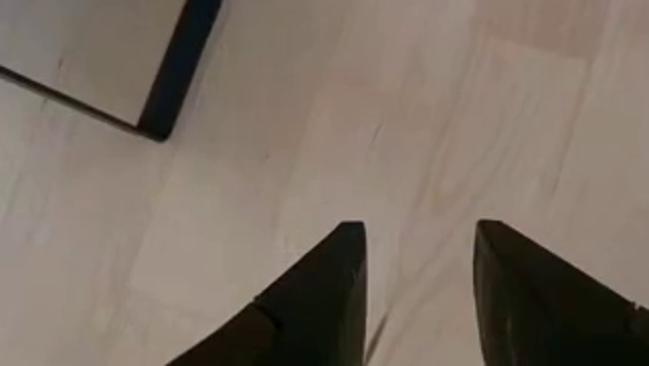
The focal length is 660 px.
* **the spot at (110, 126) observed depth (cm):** 27.1
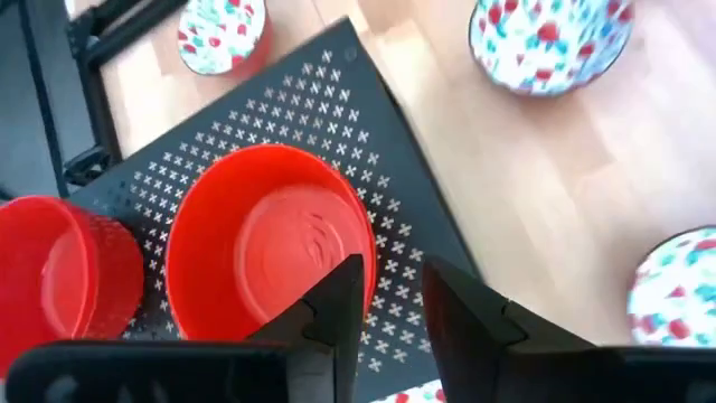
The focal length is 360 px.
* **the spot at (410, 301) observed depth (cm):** 21.0
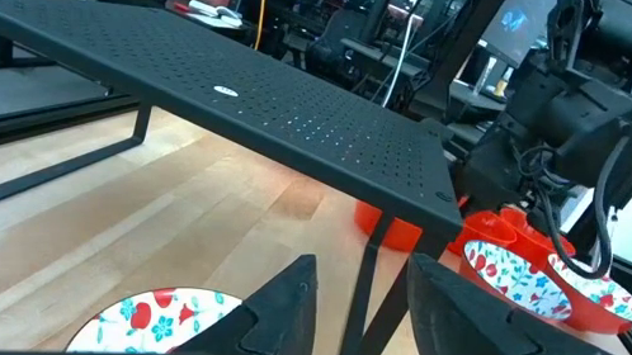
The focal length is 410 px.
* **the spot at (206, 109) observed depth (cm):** 22.5
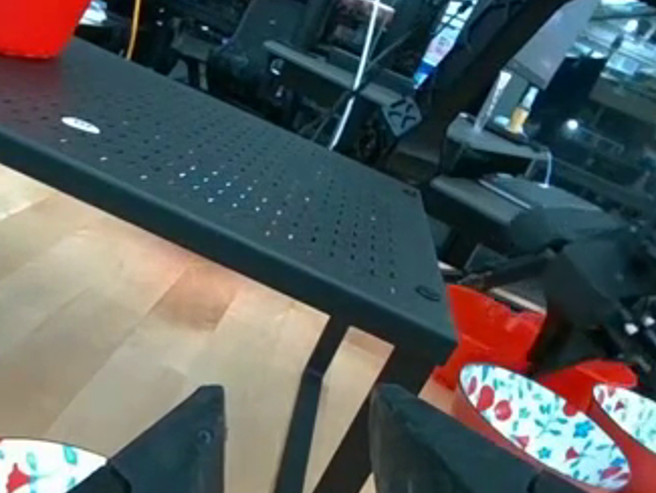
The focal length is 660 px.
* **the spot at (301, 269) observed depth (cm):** 21.9
